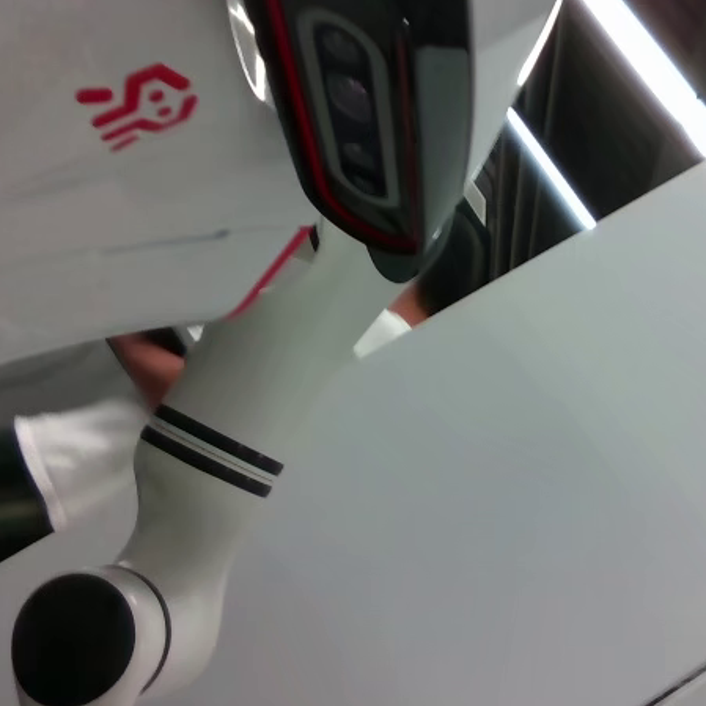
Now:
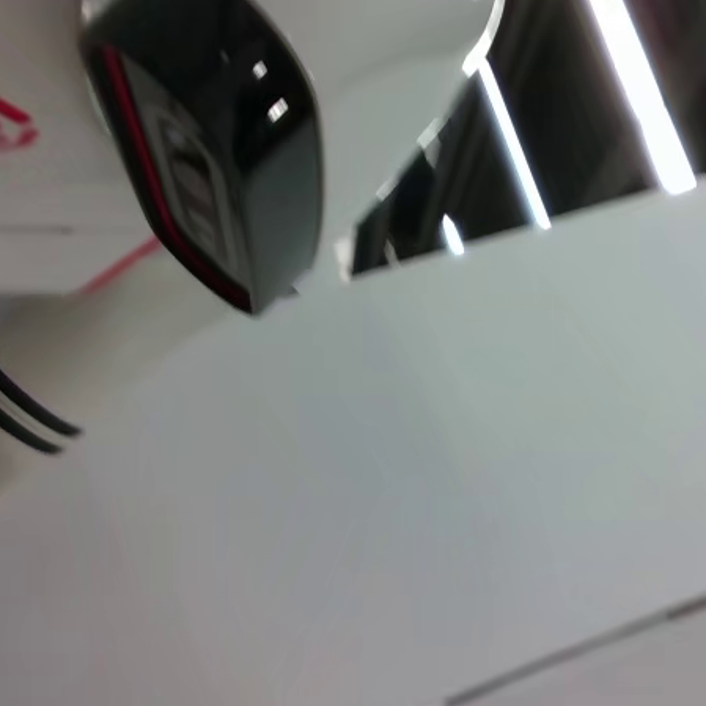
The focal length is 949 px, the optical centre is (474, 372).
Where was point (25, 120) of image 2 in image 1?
[185, 86]
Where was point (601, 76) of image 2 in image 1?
[629, 90]
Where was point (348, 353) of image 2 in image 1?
[470, 370]
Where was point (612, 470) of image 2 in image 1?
out of view
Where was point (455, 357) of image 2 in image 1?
[574, 350]
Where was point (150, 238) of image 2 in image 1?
[298, 226]
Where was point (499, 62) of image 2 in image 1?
[526, 107]
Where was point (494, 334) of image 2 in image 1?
[607, 318]
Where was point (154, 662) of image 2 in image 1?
out of view
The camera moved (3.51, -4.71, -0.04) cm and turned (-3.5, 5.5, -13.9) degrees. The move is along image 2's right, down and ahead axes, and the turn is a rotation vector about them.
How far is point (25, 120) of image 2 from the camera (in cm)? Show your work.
In image 1: (185, 86)
Lens distortion: small
With the camera's turn undone = (185, 86) rotated by (3.5, -5.5, 13.9) degrees = (165, -65)
Shift in y = -65 − 120 = -185 px
Pixels from centre = -65 − 372 = -437 px
Depth = (focal length × move down − pixels from centre × move ahead) ÷ shift = (949 × (-4.71) − (-437) × (-0.04)) ÷ (-185) = (-4469.79 − 17.48) ÷ (-185) = -4487.27 ÷ (-185) = 24.3 cm
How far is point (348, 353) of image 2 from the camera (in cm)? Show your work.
In image 1: (470, 370)
Lens distortion: small
With the camera's turn undone = (470, 370) rotated by (3.5, -5.5, 13.9) degrees = (387, 300)
Shift in y = 300 − 353 = -53 px
Pixels from centre = 300 − 372 = -72 px
Depth = (focal length × move down − pixels from centre × move ahead) ÷ shift = (949 × (-4.71) − (-72) × (-0.04)) ÷ (-53) = (-4469.79 − 2.88) ÷ (-53) = -4472.67 ÷ (-53) = 84.4 cm
